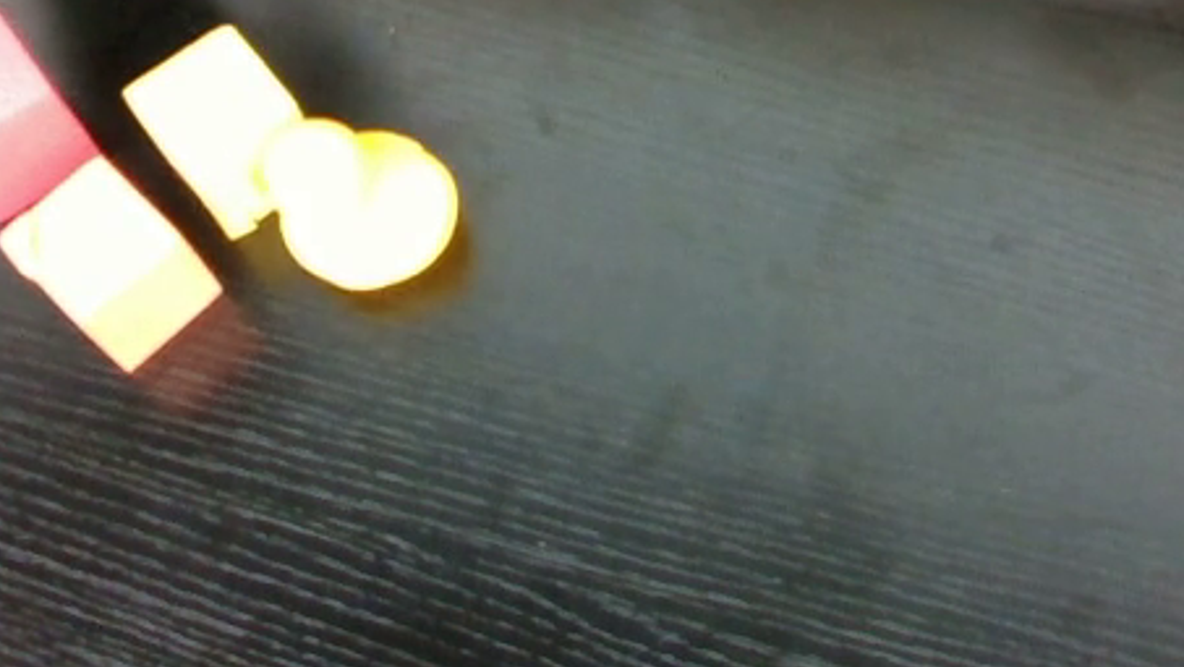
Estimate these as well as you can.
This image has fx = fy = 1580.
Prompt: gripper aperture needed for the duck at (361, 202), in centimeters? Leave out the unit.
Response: 5.1

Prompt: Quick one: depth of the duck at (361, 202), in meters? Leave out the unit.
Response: 0.438

